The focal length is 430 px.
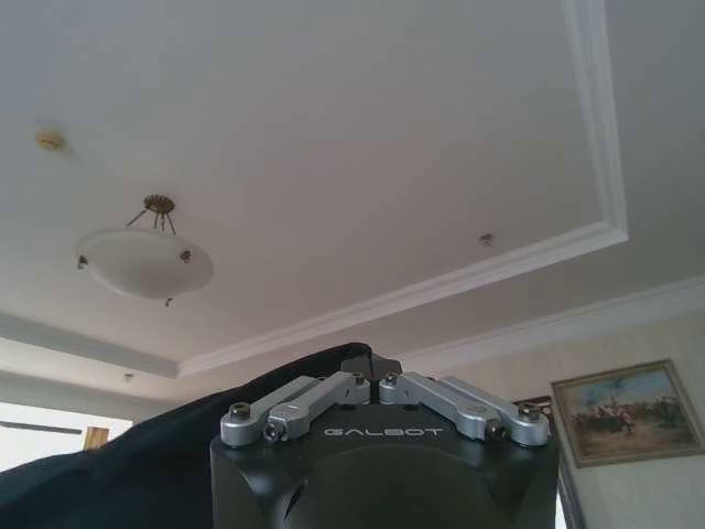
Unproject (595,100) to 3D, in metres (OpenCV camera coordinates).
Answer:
(0.987, -0.663, 1.701)

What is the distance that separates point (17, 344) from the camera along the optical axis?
10.606 feet

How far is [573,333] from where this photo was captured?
10.918ft

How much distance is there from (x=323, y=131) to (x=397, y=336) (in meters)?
2.15

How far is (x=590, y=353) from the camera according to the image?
3.21m

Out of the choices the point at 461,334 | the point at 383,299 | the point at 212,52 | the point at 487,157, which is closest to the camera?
the point at 212,52

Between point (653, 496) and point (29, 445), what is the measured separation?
18.517ft

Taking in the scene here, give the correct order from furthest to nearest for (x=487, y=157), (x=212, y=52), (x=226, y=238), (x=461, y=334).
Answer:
(x=461, y=334) > (x=226, y=238) > (x=487, y=157) > (x=212, y=52)

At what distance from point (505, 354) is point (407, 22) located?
9.308ft

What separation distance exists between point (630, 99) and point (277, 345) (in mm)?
2889

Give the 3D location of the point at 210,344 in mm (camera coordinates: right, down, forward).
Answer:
(-1189, 673, 3764)

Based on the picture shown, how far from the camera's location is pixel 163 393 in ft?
14.96

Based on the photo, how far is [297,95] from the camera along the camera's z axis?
165.9 cm

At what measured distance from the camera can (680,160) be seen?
76.79 inches

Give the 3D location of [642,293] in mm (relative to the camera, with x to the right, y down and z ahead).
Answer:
(2163, 193, 3131)

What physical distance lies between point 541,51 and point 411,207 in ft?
3.13

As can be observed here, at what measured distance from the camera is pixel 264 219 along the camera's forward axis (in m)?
2.31

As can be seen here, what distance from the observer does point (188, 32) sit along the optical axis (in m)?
1.42

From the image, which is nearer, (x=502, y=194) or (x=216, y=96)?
(x=216, y=96)

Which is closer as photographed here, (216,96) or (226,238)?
(216,96)

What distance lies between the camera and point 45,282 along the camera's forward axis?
2.71 m

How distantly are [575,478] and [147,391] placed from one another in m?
3.98

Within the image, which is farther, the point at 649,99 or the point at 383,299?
the point at 383,299
